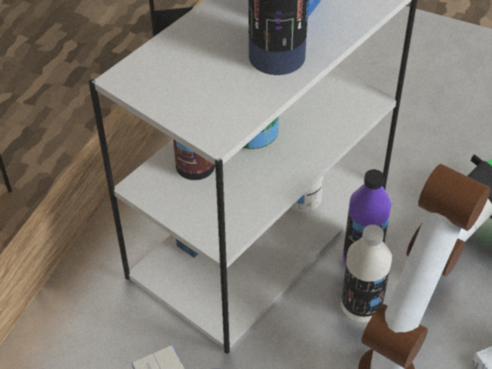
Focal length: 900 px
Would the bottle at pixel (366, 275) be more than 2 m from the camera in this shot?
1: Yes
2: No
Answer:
2
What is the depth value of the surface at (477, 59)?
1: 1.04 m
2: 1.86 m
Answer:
2
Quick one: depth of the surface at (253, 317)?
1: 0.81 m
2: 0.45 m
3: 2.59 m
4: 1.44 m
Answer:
4
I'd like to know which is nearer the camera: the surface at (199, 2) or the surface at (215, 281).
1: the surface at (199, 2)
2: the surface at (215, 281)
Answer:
2
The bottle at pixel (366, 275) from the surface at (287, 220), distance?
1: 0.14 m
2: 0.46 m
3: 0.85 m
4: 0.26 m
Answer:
4
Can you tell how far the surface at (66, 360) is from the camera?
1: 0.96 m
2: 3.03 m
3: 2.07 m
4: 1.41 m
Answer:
4
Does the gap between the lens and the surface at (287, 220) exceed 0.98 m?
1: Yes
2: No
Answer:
1
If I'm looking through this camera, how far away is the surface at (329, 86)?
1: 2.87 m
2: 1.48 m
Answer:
2
